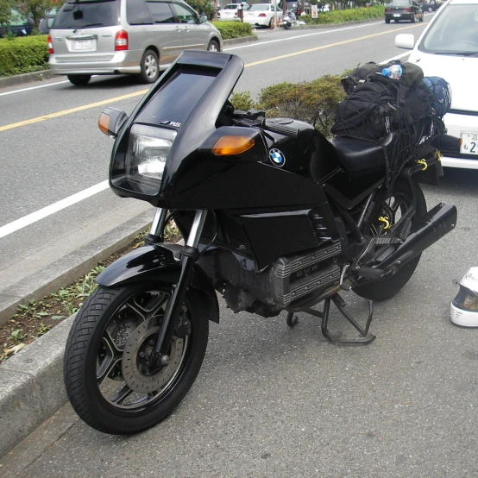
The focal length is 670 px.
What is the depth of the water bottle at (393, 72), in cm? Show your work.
Edges: (381, 71), (402, 71)
Physical size ≈ 12.1 cm
Apparent size = 402 − 381 = 21 px
Depth = focal length × physical size / apparent size = 670 × 12.1 / 21 = 386.0 cm
